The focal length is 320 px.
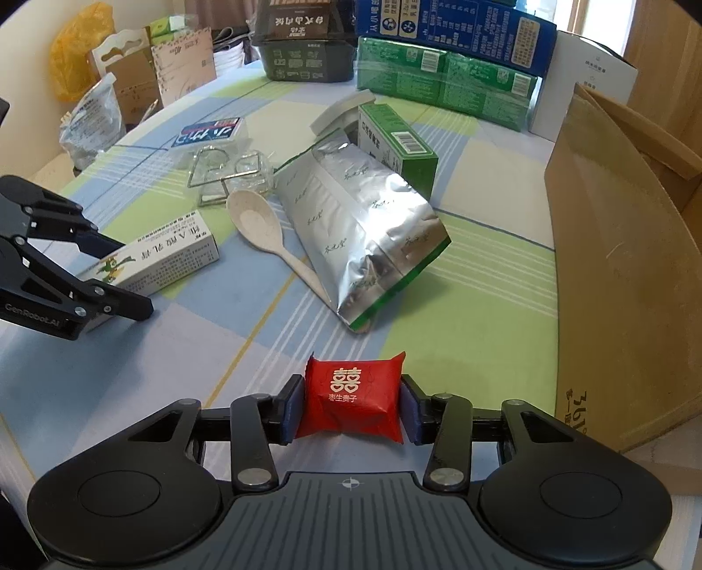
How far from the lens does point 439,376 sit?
0.197 metres

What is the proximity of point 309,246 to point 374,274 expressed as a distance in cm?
5.9

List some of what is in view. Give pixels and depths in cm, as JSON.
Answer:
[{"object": "red packet", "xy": [352, 401], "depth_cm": 12.2}, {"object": "cardboard box", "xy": [622, 272], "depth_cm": 13.1}]

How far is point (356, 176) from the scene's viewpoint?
21.8 cm

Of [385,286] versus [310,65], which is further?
[310,65]

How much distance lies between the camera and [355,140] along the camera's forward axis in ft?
1.109

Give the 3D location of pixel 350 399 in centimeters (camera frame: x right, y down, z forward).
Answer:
(0.1, 3.7, 12.3)

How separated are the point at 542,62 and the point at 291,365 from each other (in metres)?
0.502

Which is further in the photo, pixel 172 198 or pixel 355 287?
pixel 172 198

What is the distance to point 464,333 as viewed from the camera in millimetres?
215

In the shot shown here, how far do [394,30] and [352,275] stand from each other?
43.1 cm

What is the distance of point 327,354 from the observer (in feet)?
0.671

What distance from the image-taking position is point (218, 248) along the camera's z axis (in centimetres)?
25.4

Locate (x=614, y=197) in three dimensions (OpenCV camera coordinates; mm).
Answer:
(169, -68, 149)

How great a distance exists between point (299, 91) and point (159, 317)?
449mm

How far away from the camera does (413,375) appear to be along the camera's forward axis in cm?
19.7

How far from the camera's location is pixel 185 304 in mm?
221

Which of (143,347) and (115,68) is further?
(115,68)
